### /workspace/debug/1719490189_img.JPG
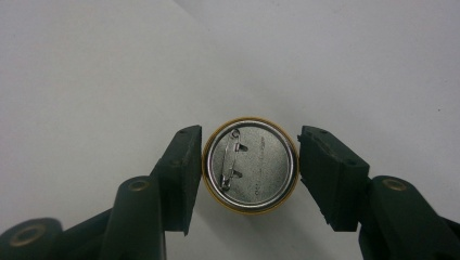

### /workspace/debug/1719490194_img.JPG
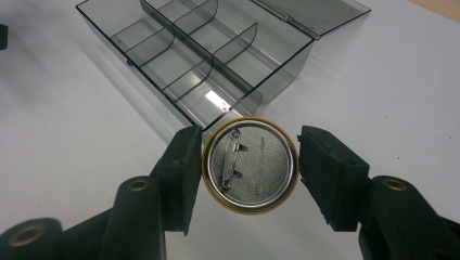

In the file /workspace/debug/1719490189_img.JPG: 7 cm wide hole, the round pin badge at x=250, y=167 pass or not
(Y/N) Y
